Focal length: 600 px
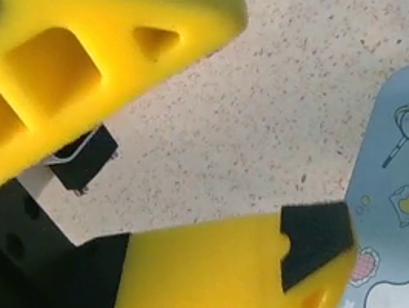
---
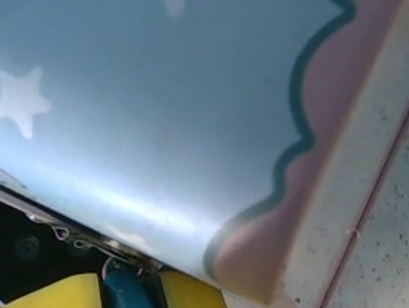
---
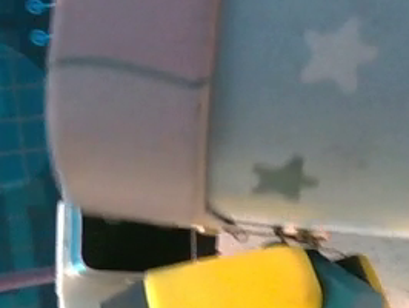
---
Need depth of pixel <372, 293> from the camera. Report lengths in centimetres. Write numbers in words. Eleven centimetres.
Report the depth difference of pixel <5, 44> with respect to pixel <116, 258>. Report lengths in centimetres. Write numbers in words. Fifty-two centimetres.
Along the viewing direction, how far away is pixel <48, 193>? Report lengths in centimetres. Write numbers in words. Seventy-one centimetres.
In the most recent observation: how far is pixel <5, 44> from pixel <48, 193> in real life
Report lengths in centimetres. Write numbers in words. Eighteen centimetres.
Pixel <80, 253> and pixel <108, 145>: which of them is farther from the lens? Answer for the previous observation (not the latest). Pixel <80, 253>.
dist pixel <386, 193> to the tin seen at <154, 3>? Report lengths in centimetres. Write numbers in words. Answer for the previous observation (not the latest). Twenty-four centimetres.
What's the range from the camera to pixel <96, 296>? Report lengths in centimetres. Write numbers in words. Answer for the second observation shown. Twelve centimetres.
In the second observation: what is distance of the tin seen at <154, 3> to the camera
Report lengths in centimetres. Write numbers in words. Six centimetres.
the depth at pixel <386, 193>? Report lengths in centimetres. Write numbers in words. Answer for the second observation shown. Twenty-eight centimetres.
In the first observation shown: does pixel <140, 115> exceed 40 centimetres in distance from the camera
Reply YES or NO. YES.
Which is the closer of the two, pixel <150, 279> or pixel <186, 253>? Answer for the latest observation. Pixel <150, 279>.
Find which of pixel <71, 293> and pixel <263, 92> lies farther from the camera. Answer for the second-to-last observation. Pixel <71, 293>.
